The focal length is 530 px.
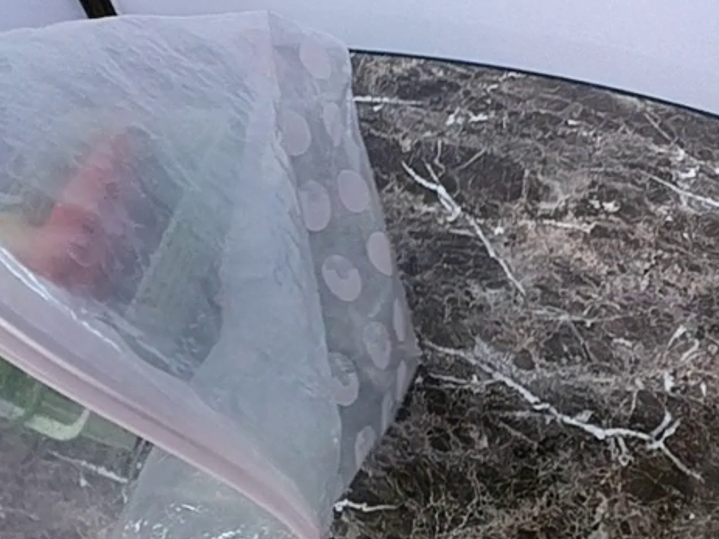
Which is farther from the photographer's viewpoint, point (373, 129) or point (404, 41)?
point (404, 41)

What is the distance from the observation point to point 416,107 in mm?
530

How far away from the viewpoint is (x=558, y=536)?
0.981 ft

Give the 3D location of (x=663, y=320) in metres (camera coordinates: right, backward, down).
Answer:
(0.240, -0.371, 0.037)

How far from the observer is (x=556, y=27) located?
1.679 ft

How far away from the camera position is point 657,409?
335mm

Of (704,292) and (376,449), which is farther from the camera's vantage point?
(704,292)

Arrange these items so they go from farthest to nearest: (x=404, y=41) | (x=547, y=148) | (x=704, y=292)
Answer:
(x=404, y=41) → (x=547, y=148) → (x=704, y=292)

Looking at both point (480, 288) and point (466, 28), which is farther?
point (466, 28)

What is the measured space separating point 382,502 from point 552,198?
0.291 meters

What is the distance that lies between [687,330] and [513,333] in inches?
5.74

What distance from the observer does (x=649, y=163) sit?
0.459 m

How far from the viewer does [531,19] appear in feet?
1.690

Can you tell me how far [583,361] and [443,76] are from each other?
0.342 metres

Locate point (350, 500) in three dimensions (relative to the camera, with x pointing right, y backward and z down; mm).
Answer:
(-5, -328, 152)

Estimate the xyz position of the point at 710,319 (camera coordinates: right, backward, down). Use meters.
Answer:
(0.284, -0.366, 0.037)

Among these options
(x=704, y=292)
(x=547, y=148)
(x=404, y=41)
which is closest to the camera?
(x=704, y=292)

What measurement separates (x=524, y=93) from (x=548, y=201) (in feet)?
0.491

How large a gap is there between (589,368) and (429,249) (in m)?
0.159

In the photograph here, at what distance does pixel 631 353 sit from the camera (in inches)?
14.21

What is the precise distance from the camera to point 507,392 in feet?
1.175

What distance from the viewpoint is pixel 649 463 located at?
315 millimetres

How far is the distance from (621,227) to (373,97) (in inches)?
11.20
